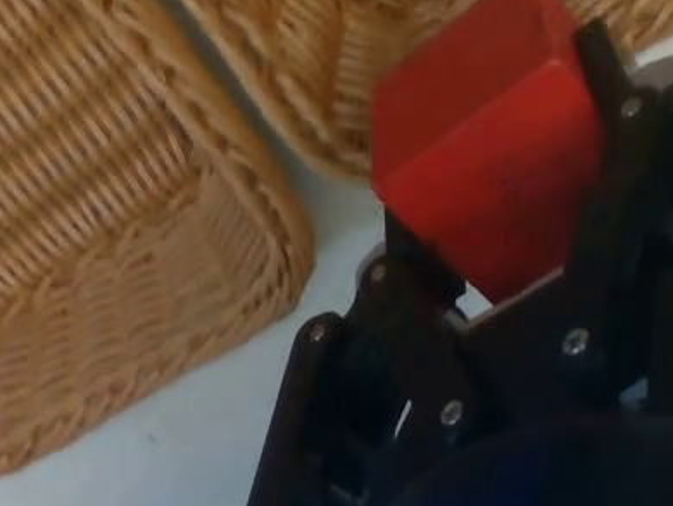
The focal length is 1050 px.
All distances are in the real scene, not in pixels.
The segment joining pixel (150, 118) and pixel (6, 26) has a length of 0.054 meters.
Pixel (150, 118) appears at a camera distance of 0.371 meters.
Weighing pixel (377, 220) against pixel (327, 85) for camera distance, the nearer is pixel (327, 85).
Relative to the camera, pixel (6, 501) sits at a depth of 0.485 meters.
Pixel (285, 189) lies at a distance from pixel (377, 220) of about 0.082 meters.
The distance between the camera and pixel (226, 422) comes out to 0.456 meters.
